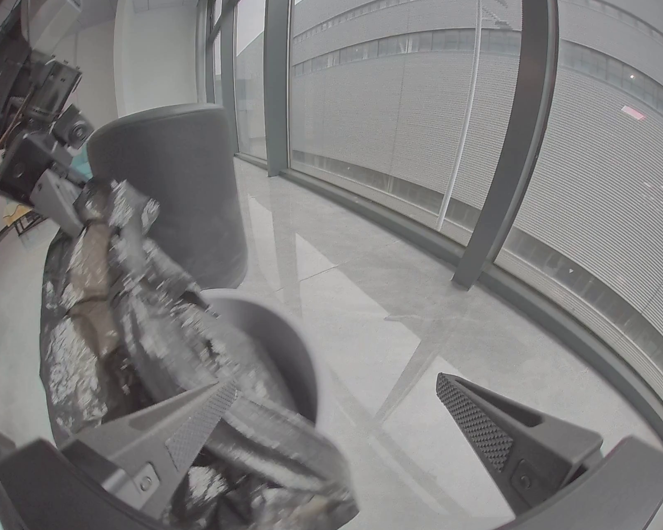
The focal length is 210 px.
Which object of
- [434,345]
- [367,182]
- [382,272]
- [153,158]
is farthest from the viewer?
[367,182]

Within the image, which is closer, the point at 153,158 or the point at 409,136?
the point at 153,158

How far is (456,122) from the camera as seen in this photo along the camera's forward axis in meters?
0.544

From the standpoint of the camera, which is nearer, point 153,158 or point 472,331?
point 153,158

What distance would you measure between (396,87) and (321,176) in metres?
0.659

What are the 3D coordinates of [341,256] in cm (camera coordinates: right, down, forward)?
(3.2, -2.7, 70.7)

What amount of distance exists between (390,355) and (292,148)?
1.434 metres

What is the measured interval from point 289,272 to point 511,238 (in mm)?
688

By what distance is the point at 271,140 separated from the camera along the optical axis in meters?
1.311

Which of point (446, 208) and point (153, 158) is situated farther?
point (446, 208)

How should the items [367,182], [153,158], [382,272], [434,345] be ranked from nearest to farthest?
[153,158]
[434,345]
[382,272]
[367,182]

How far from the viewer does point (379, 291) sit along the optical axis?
0.578 meters

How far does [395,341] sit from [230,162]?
546 millimetres

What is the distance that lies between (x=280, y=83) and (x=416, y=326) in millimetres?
1537

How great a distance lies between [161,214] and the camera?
32.3cm

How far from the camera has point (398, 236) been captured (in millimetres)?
828

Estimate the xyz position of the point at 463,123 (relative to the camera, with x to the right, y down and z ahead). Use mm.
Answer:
(404, -438, 527)

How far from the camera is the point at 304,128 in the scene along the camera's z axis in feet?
3.879

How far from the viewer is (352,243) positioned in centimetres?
77.3

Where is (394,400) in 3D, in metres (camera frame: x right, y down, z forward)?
(0.116, 0.248, 0.346)

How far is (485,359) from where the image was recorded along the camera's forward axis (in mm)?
401

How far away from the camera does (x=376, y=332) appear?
1.545 ft
